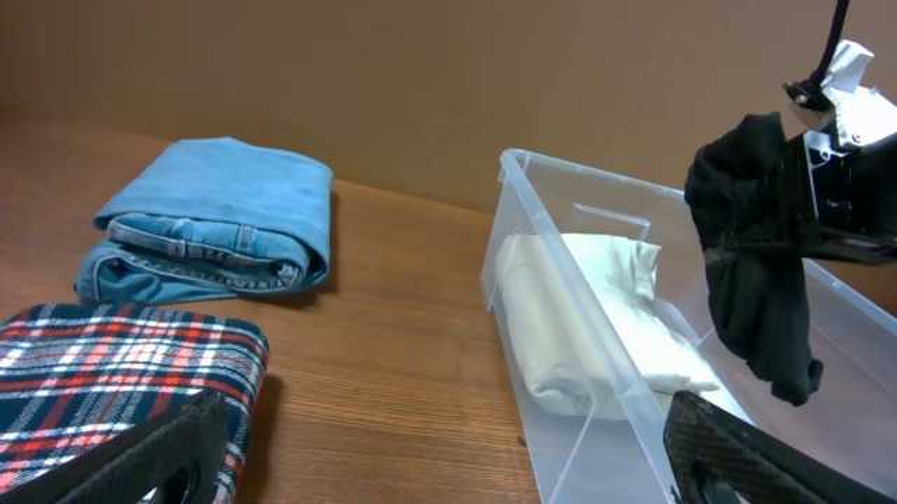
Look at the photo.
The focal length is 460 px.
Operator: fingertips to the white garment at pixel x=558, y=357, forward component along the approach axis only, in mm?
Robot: Approx. 158 mm.
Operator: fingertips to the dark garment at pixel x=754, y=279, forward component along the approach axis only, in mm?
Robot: Approx. 197 mm.
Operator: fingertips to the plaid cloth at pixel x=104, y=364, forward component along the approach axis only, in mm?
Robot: Approx. 106 mm.
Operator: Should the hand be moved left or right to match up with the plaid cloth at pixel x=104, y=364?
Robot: For the plaid cloth at pixel x=104, y=364, it's left.
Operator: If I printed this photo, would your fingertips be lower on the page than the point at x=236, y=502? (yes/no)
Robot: No.
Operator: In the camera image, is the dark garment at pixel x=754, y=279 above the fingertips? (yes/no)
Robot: Yes.
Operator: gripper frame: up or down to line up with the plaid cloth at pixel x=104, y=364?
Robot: In the tool frame, pointing straight at the plaid cloth at pixel x=104, y=364 requires the gripper to move down.
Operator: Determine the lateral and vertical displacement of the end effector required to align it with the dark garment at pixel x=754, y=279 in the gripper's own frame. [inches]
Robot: The sideways and vertical offset from the gripper's axis to the dark garment at pixel x=754, y=279 is 8.1 in to the right and 3.1 in down.
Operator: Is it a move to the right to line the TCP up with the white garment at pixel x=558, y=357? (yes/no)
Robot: Yes.
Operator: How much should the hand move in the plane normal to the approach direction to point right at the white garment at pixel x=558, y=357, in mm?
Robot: Aligning the claw with the white garment at pixel x=558, y=357 in the gripper frame takes 68 mm to the right and 113 mm down.
